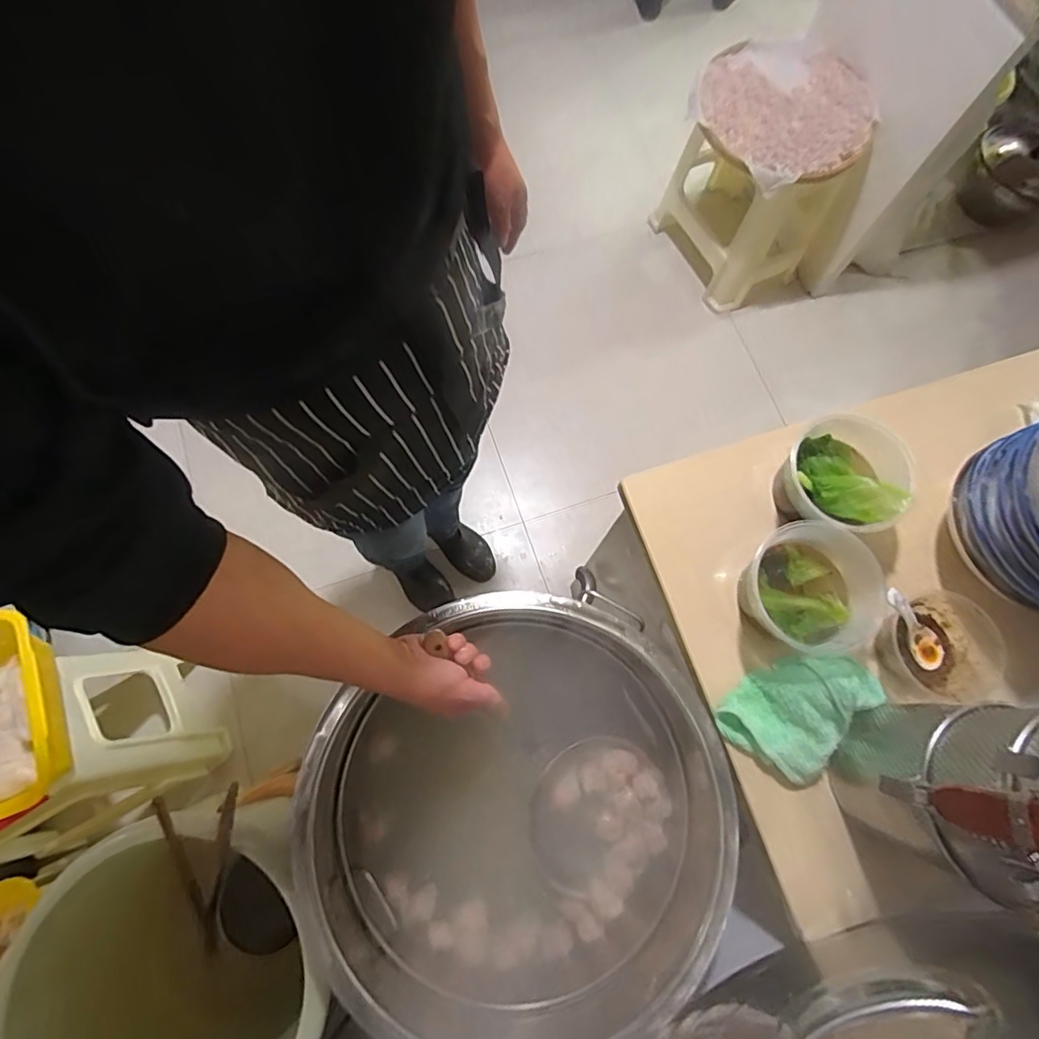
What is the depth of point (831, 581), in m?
0.552
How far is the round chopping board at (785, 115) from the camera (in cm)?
122.5
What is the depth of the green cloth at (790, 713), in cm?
57.8
